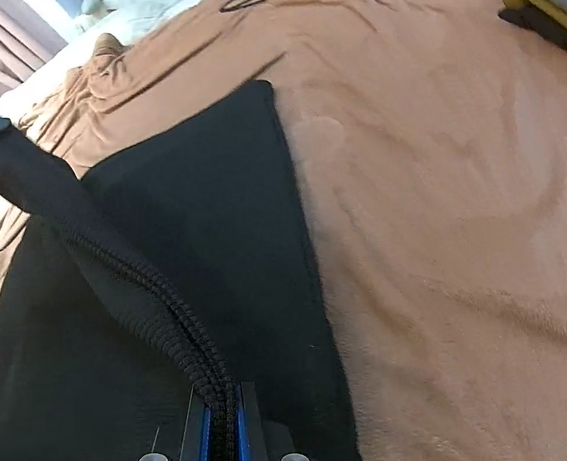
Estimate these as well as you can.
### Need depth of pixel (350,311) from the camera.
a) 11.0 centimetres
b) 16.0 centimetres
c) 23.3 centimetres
b)

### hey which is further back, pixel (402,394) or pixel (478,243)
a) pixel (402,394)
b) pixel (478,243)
b)

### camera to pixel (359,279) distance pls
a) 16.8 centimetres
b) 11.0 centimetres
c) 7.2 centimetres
a)

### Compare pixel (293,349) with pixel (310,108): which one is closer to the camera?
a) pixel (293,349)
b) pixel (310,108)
a)

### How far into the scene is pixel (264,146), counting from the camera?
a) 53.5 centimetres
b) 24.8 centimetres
b)

